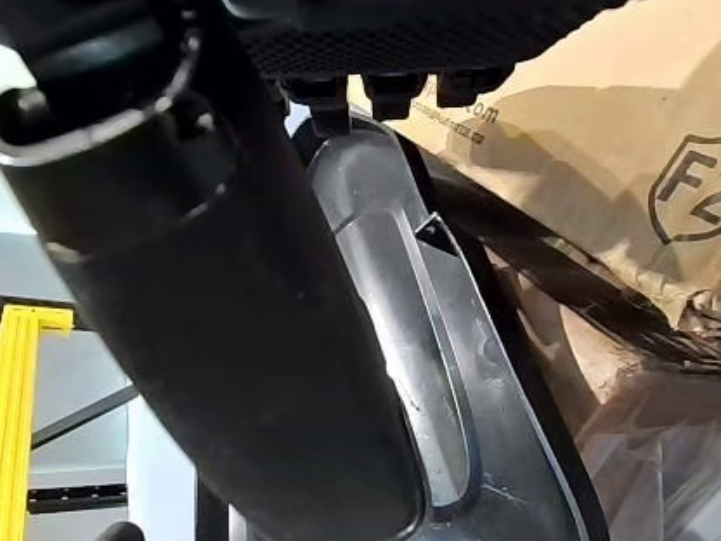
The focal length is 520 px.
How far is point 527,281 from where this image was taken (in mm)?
238

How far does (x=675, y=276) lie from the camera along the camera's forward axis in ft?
0.489

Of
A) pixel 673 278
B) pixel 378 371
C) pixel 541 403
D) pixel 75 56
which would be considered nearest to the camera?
pixel 75 56

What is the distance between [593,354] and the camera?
0.212 metres

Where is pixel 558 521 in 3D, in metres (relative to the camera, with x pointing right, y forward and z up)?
(0.076, 0.201, -0.095)

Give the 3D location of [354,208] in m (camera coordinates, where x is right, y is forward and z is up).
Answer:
(-0.004, 0.343, 0.041)

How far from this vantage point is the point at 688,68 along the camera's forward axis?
155 millimetres

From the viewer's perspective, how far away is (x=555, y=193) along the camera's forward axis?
19.0 centimetres

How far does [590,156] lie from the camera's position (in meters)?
0.180

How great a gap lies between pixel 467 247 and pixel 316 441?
0.198 metres

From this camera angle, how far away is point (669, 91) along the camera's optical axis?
0.524ft

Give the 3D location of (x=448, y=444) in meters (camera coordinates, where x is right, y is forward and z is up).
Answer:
(0.042, 0.251, -0.083)

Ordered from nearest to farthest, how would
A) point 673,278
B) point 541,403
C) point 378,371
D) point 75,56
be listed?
1. point 75,56
2. point 378,371
3. point 673,278
4. point 541,403

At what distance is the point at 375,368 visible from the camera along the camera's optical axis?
72 millimetres

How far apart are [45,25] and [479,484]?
237 mm

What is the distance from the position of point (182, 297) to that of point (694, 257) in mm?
143

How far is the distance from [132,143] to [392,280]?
0.856ft

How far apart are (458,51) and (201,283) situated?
0.041 m

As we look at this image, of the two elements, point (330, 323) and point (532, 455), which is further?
point (532, 455)

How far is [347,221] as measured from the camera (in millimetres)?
347

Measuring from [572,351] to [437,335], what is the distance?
0.069m

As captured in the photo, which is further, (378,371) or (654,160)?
(654,160)

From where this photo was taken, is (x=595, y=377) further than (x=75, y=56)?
Yes
